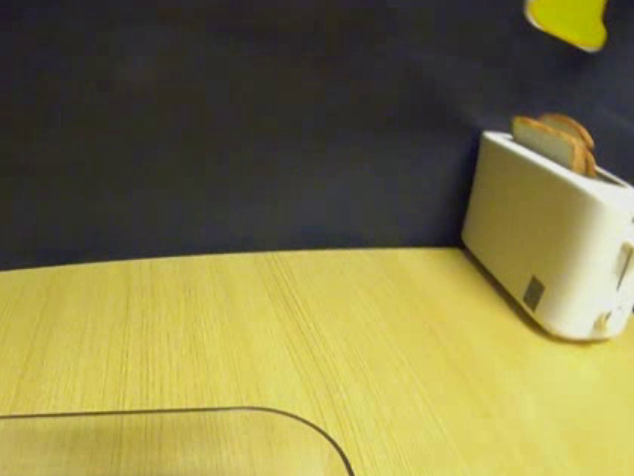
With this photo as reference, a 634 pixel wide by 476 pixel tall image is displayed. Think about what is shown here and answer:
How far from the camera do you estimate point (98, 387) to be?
0.303m

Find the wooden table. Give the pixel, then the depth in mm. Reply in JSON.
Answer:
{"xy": [201, 334], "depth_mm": 379}

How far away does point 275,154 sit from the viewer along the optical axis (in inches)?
17.36

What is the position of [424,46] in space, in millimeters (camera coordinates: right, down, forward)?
(118, -201, 417)

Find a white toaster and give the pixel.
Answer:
(563, 236)

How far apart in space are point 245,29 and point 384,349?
1.002ft

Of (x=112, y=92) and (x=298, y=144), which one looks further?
(x=298, y=144)

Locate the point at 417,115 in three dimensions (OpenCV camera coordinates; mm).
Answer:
(108, -137, 468)

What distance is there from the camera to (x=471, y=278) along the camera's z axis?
551mm

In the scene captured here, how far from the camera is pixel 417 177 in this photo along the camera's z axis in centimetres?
51.8

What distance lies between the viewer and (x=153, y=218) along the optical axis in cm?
44.1

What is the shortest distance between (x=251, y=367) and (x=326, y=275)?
6.82 inches

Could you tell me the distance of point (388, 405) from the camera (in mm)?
338

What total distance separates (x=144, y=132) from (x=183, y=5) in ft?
0.420

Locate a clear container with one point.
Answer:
(64, 440)

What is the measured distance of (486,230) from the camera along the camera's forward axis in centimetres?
54.6

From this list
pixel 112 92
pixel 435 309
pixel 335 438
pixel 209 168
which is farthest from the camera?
pixel 435 309

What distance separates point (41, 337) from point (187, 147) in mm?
224

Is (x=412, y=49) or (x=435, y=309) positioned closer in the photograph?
(x=412, y=49)

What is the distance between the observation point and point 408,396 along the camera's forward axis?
0.350 metres
